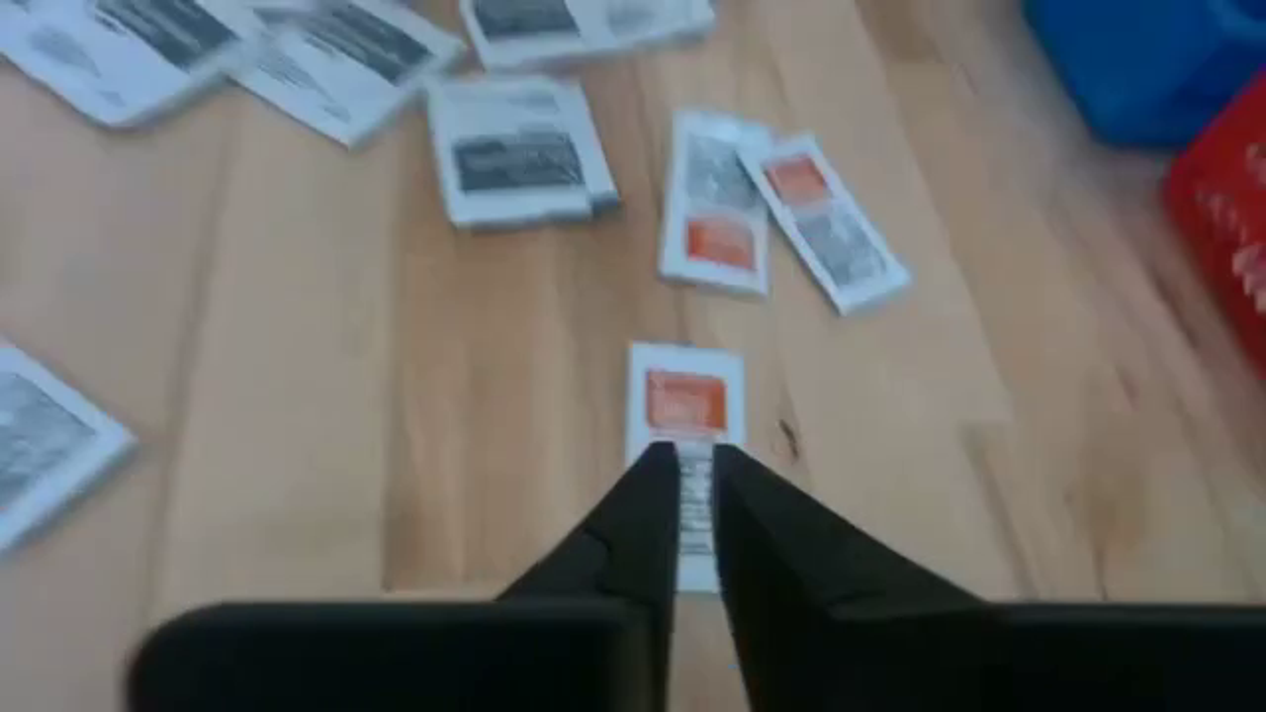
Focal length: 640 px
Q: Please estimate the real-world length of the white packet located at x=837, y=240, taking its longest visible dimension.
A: 6.3 centimeters
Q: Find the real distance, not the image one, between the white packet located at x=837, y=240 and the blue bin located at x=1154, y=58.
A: 13.7 centimeters
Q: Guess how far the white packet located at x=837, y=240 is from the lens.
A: 20.4 centimeters
